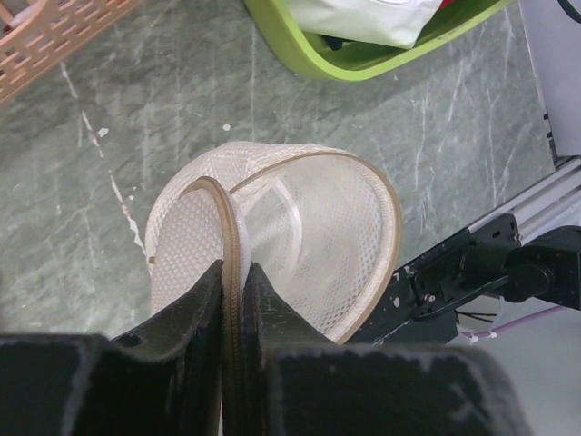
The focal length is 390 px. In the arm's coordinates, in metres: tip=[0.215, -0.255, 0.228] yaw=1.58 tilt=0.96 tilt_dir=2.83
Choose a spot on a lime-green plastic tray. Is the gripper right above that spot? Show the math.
Lime-green plastic tray: pixel (384, 56)
Where the gripper would land: (145, 238)
Error right in the picture ≈ 0.220 m
Error up in the picture ≈ 0.182 m
Picture right, in the arm's axes = (cos(yaw), sin(yaw)) = (cos(1.58), sin(1.58)) = (-0.009, 1.000)
Picture up, in the arm's axes = (-sin(yaw), cos(yaw)) = (-1.000, -0.009)
Move = error right · picture right + error up · picture up = 0.220 · (-0.009, 1.000) + 0.182 · (-1.000, -0.009) = (-0.184, 0.218) m
Goal = tip + move = (0.215, -0.255) + (-0.184, 0.218) = (0.031, -0.037) m
Length of the move = √((-0.184)² + 0.218²) = 0.285 m
Lined up (within 0.02 m)? 0.285 ≥ 0.02, so no
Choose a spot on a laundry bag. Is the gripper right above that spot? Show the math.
Laundry bag: pixel (288, 208)
Where the gripper would land: (145, 238)
Error right in the picture ≈ 0.050 m
Error up in the picture ≈ 0.025 m
Picture right, in the arm's axes = (cos(yaw), sin(yaw)) = (cos(1.58), sin(1.58)) = (-0.009, 1.000)
Picture up, in the arm's axes = (-sin(yaw), cos(yaw)) = (-1.000, -0.009)
Move = error right · picture right + error up · picture up = 0.050 · (-0.009, 1.000) + 0.025 · (-1.000, -0.009) = (-0.025, 0.050) m
Goal = tip + move = (0.215, -0.255) + (-0.025, 0.050) = (0.190, -0.205) m
Length of the move = √((-0.025)² + 0.050²) = 0.056 m
Lined up (within 0.02 m)? 0.056 ≥ 0.02, so no
